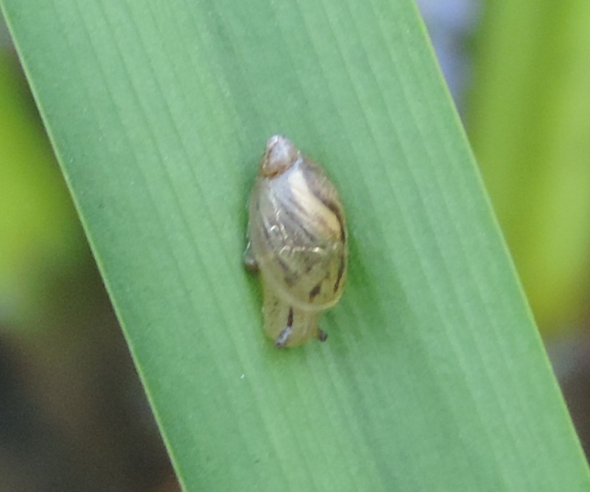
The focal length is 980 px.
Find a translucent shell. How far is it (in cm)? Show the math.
Position in the image: (296, 243)
Edges: (287, 139), (301, 342)
Apparent size = sqrt((301 - 287)^2 + (342 - 139)^2) = 203 px
True size: about 1.0 cm
Distance from the camera = focal length * true size / apparent size = 980 * 1.0 / 203 = 4.8 cm
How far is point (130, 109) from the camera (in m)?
0.045
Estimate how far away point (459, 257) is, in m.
0.049
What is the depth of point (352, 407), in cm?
5.0
